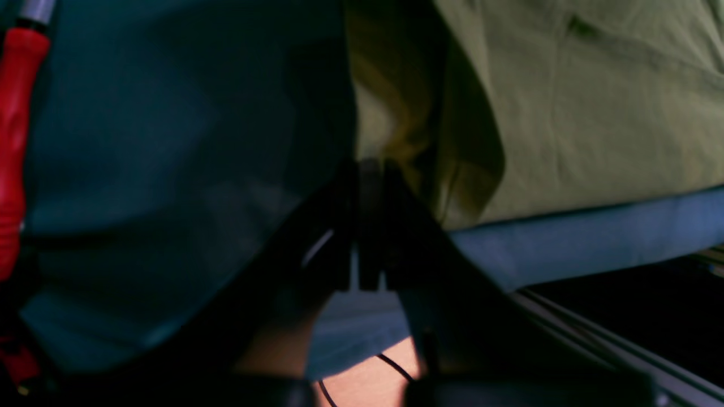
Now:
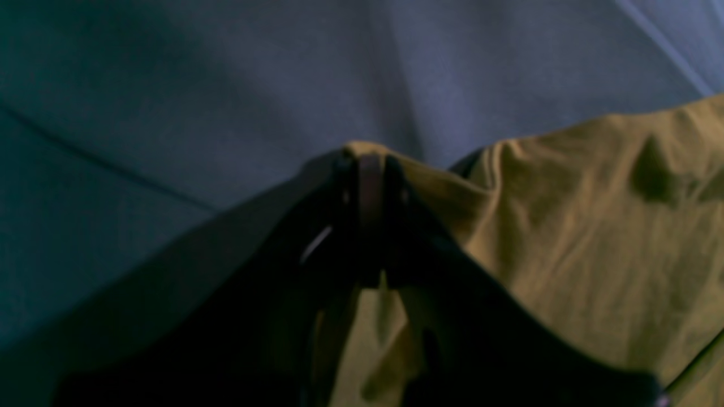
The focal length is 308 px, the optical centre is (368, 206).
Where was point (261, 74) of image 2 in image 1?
out of view
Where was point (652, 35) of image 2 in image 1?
out of view
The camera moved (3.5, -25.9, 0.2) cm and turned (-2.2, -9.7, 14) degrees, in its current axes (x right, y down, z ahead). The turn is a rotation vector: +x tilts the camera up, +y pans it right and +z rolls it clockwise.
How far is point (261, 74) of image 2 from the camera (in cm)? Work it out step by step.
Match in image 1: out of view, so can't triangulate
Depth ≈ 10.6 cm
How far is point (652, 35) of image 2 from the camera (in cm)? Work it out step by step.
Match in image 1: out of view, so can't triangulate
Depth ≈ 16.5 cm
